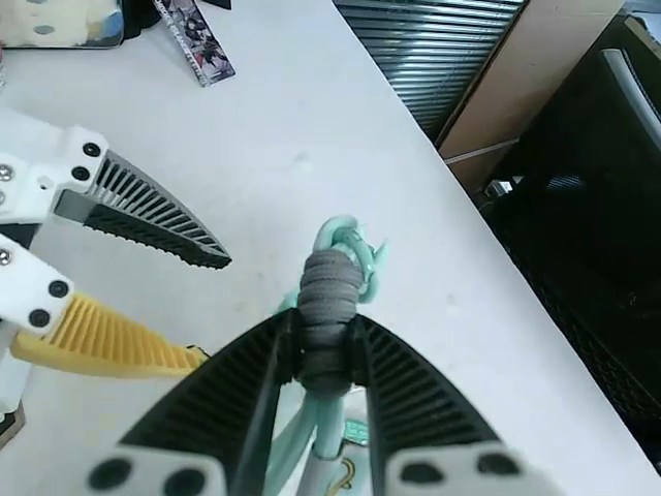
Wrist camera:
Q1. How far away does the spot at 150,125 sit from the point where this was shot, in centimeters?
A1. 46.1 cm

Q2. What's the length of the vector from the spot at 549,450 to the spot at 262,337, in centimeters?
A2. 44.4 cm

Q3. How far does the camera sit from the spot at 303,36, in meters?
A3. 0.637 m

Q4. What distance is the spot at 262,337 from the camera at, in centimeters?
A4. 11.8 cm

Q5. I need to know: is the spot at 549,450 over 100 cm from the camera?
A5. No

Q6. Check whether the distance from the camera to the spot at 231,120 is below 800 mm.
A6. Yes

